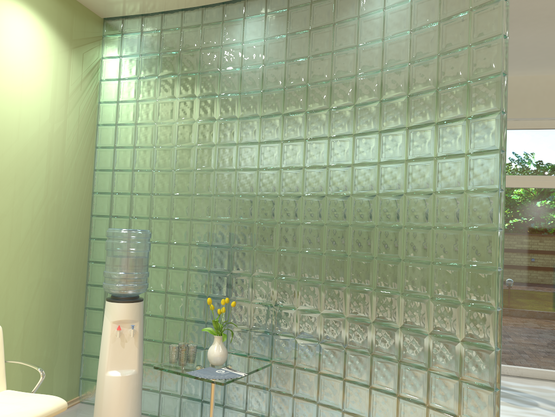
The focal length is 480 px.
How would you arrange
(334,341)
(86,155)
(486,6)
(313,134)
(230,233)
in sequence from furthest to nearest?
(86,155), (230,233), (313,134), (334,341), (486,6)

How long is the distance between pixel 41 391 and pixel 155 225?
1.53m

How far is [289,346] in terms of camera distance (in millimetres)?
3387

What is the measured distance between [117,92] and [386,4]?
239 centimetres

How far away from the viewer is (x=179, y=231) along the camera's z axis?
12.8 ft

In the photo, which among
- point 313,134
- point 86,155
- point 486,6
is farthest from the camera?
point 86,155

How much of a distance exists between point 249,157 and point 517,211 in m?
3.71

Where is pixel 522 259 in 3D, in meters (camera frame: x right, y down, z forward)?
(2.89, 0.60, 5.66)

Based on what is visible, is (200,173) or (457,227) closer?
(457,227)

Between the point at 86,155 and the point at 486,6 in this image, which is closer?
the point at 486,6

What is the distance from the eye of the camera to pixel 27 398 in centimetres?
281

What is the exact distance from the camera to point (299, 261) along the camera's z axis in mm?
3380

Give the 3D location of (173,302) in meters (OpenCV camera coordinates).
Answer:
(-0.84, 0.76, 3.88)

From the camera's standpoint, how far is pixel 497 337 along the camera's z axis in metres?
2.42

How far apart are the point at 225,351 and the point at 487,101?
2.24 metres

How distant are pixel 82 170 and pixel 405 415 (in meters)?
3.12

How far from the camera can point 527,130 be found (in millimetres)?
5730

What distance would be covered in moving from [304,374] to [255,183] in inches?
55.7

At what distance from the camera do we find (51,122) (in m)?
3.71

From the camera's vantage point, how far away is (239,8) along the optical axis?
3.80 metres

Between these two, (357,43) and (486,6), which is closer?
(486,6)

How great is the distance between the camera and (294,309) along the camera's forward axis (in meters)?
3.38

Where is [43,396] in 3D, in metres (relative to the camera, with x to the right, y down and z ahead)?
(-1.38, 1.10, 2.83)
